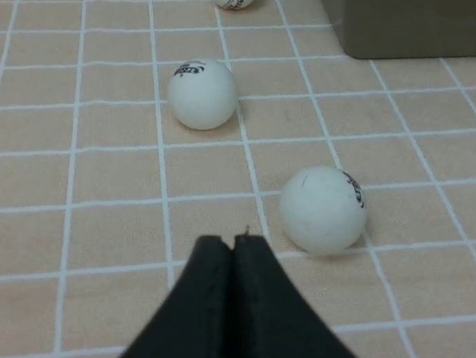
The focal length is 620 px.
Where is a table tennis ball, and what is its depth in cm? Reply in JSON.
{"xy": [323, 213], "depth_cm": 26.9}
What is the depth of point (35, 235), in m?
0.292
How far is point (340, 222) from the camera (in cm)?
26.9
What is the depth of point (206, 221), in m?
0.302
